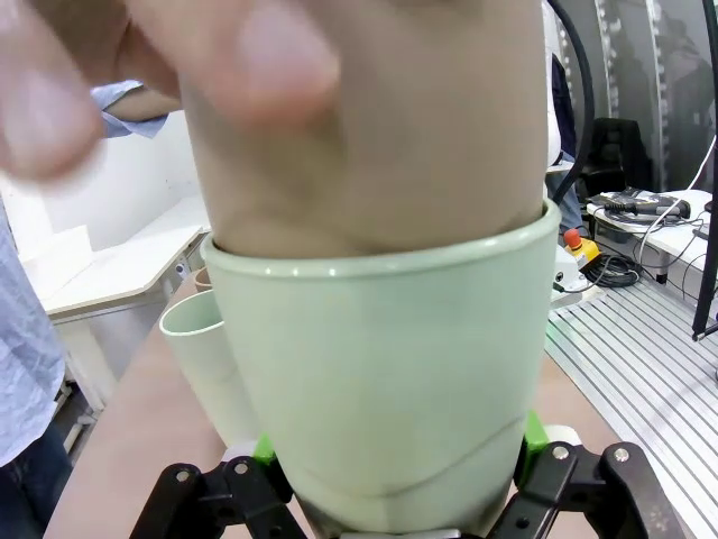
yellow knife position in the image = No yellow knife visible.
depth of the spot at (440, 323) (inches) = 2.5
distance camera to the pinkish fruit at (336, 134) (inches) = Not in view.
